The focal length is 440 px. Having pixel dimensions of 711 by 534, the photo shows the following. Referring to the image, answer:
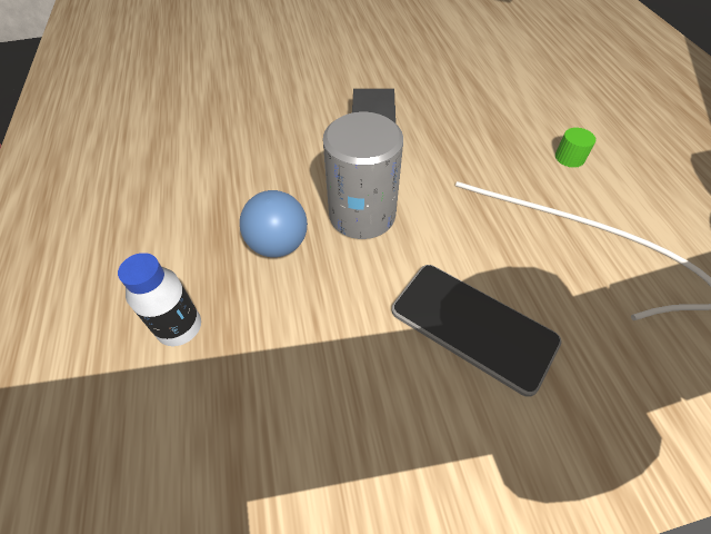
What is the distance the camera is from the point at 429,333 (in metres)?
0.397

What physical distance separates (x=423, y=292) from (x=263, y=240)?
6.27 inches

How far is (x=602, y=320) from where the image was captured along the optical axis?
16.21 inches

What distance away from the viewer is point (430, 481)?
0.333 m

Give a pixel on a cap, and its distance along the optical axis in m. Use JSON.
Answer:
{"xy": [574, 147], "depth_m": 0.512}

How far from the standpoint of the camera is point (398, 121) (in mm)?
587

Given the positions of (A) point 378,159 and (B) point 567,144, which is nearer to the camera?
(A) point 378,159

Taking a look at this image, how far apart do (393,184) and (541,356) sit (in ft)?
0.671

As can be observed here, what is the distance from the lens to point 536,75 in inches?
25.59

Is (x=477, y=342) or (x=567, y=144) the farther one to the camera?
(x=567, y=144)

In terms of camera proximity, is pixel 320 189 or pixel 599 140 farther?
pixel 599 140

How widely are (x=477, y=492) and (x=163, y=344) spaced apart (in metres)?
0.292

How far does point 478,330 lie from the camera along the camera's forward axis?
39.7cm

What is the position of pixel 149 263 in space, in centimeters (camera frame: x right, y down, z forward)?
(-15.9, -0.3, 33.9)

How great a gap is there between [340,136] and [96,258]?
28.5 cm

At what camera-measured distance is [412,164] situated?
1.768ft

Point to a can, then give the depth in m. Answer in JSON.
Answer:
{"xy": [362, 172], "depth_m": 0.390}

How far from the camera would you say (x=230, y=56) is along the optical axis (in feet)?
2.247

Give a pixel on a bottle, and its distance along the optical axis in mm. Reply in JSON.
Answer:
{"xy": [159, 299], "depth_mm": 346}

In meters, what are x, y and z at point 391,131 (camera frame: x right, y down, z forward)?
(0.033, -0.123, 0.402)

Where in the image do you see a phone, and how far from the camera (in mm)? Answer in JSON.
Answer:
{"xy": [478, 328], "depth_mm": 399}
